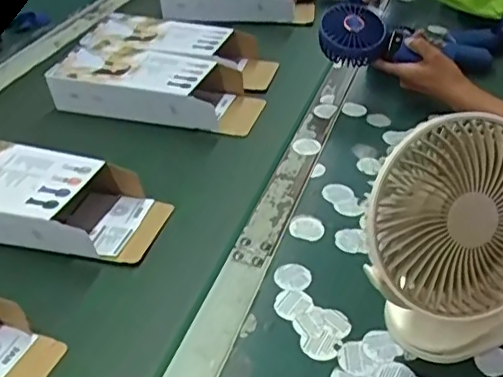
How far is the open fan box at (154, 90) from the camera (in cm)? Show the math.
Edges: (45, 72), (265, 104)
Physical size: about 27.6 cm
Size in the image = sqrt((265 - 45)^2 + (104 - 72)^2) = 222 px
Focal length: about 580 px
Distance = focal length * physical size / size in the image = 580 * 27.6 / 222 = 72.1 cm
